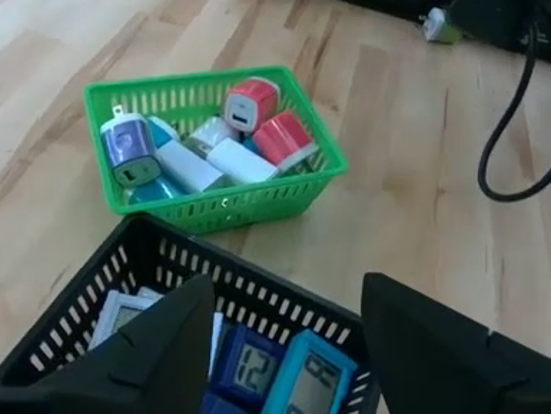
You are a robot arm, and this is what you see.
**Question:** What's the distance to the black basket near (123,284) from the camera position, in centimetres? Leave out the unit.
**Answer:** 25.9

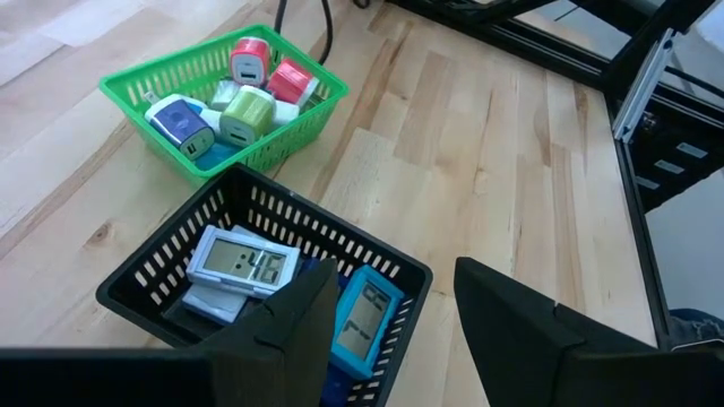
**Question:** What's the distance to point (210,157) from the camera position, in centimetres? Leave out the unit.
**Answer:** 27.8

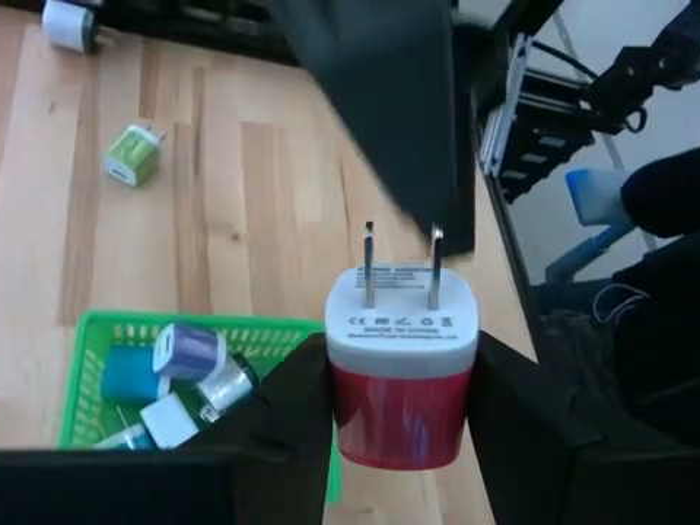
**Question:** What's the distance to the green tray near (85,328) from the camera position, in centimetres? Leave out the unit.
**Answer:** 26.7

